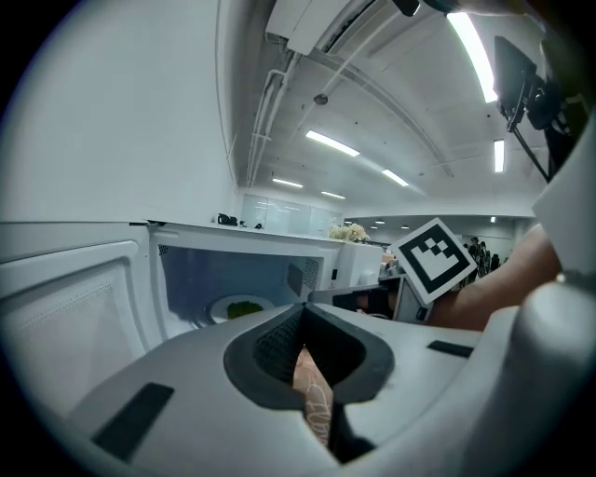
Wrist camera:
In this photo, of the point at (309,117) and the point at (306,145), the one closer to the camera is the point at (309,117).
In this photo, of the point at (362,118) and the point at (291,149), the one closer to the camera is the point at (362,118).
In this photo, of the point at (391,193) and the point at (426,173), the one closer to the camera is the point at (426,173).
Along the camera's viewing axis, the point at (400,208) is 4.68 meters out.
